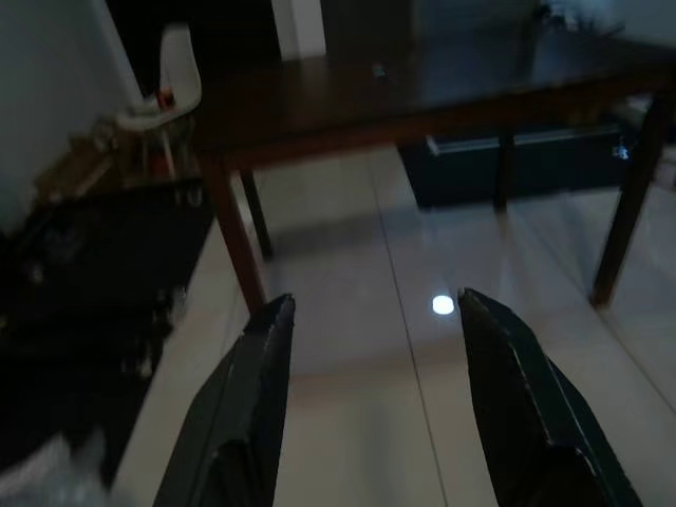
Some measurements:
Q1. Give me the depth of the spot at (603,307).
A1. 117 centimeters

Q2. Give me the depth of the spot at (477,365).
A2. 10 centimeters

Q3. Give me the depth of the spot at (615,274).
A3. 112 centimeters

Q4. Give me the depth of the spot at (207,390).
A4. 8 centimeters

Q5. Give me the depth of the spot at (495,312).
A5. 9 centimeters

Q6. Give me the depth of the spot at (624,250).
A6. 108 centimeters

